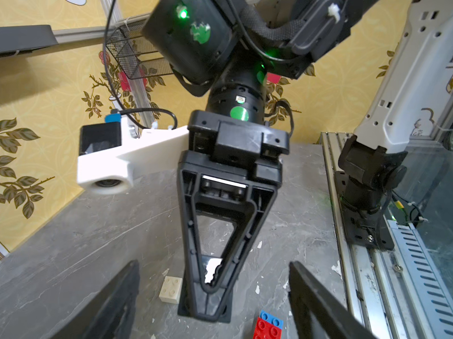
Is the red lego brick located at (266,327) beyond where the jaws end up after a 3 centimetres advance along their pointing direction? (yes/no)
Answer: Yes
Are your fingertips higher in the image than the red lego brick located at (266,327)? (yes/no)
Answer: Yes
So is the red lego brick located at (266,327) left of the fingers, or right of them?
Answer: Right
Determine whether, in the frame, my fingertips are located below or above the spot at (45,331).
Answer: Above
